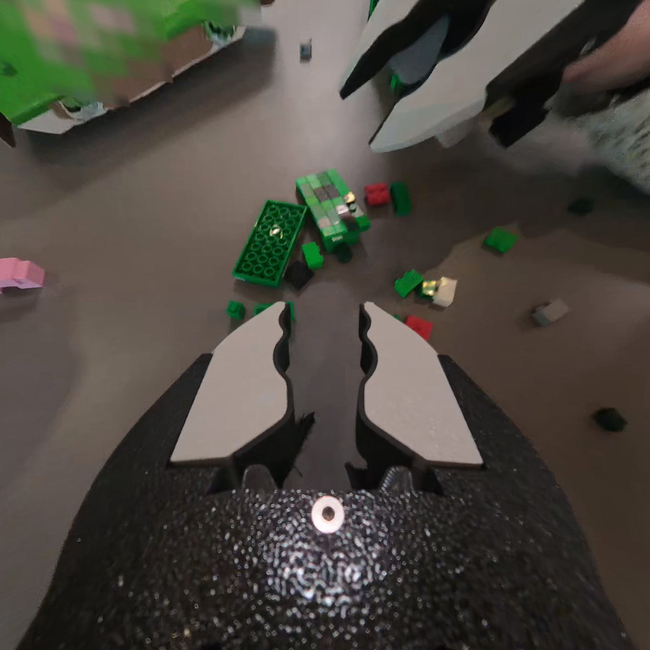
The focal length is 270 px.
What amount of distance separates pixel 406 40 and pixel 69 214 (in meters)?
0.25

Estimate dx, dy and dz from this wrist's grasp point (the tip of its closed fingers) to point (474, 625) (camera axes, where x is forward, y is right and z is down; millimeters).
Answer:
(-106, 20, 51)

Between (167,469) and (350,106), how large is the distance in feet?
0.95

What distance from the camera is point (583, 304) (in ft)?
0.59

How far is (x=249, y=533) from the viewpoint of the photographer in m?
0.05

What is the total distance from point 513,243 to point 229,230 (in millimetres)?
198

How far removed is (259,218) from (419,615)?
0.20m

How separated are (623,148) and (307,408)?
0.852ft

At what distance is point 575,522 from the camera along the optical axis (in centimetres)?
5.2

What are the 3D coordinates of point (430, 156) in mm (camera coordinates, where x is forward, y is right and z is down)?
(221, 86, -137)

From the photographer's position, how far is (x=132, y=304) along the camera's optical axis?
0.589 ft

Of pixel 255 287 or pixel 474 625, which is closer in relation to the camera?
pixel 474 625

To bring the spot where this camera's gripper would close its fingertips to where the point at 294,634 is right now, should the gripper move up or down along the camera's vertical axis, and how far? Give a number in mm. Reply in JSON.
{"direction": "down", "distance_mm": 52}

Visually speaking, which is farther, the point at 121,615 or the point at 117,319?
the point at 117,319

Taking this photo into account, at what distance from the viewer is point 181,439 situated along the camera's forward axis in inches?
2.59

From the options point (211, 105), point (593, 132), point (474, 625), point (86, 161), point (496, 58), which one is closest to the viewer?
point (474, 625)

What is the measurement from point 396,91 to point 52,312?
0.32 metres

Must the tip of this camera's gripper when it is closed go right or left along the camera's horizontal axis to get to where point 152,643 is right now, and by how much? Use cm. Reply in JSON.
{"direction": "left", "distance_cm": 2.4}

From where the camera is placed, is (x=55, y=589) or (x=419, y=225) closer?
(x=55, y=589)

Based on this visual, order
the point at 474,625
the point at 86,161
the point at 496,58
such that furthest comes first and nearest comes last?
the point at 86,161
the point at 496,58
the point at 474,625

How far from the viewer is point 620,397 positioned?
162 mm

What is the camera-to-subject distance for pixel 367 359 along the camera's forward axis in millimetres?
104

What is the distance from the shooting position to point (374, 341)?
0.327ft

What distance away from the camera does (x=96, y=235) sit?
0.20 metres

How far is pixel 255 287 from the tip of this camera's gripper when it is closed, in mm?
64

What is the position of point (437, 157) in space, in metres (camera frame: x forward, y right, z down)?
(0.220, 0.091, -0.136)

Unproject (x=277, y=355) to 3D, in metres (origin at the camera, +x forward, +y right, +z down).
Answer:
(0.093, -0.016, 0.011)
